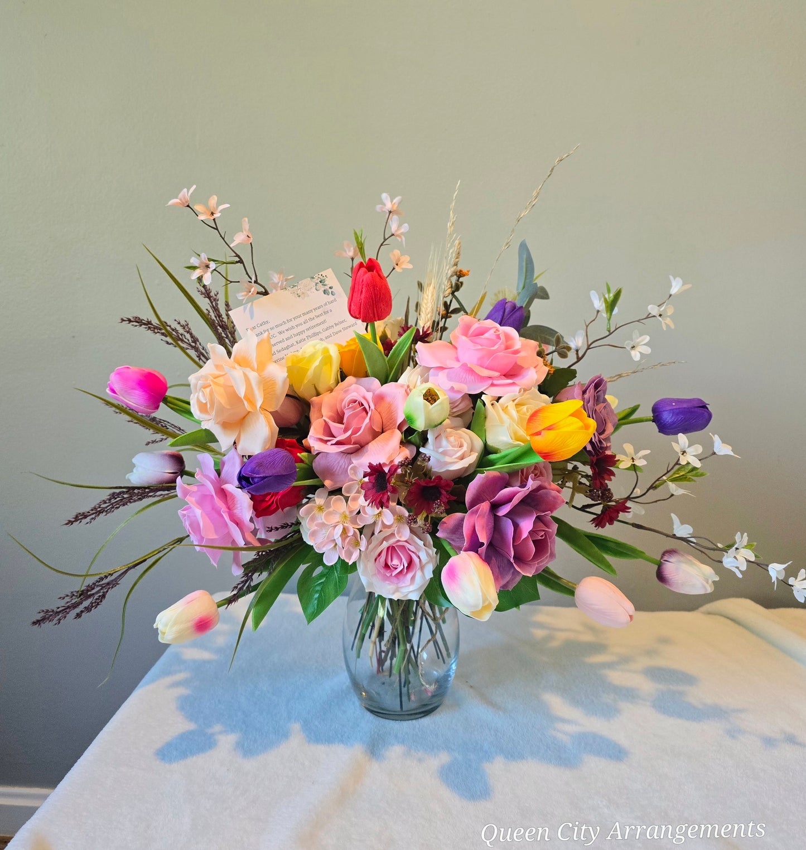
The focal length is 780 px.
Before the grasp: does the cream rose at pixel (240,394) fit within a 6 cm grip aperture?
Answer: no
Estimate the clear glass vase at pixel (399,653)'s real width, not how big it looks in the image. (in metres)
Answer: 0.126 m
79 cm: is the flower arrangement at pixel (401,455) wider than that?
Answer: no
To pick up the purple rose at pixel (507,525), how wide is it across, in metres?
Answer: 0.096 m
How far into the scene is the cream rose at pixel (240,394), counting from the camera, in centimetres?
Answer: 62.5 cm
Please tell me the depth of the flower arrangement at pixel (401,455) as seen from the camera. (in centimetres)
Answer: 64.5 cm
